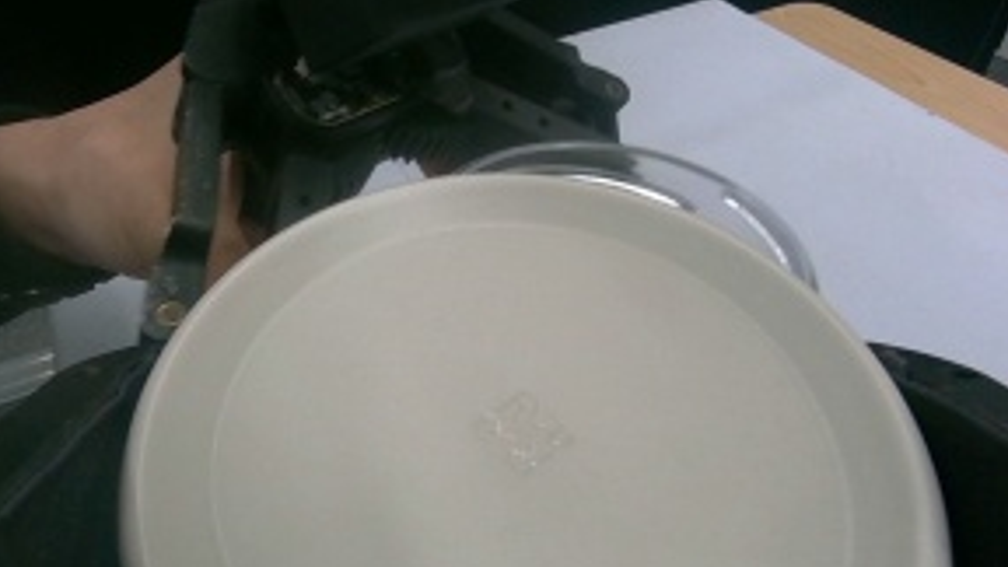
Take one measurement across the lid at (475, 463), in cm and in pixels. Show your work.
True size ~ 7.7 cm
Opposite edges: (127, 463), (929, 463)
Size in the image = 929 - 127 = 802 px
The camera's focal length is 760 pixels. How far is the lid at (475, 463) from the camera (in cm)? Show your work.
Distance = focal length * true size / size in the image = 760 * 7.7 / 802 = 7.3 cm
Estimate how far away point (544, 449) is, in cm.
7.5
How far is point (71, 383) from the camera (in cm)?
8.1
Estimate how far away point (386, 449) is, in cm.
7.5
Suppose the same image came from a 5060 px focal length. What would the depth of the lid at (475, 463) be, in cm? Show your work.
Distance = focal length * true size / size in the image = 5060 * 7.7 / 802 = 48.6 cm
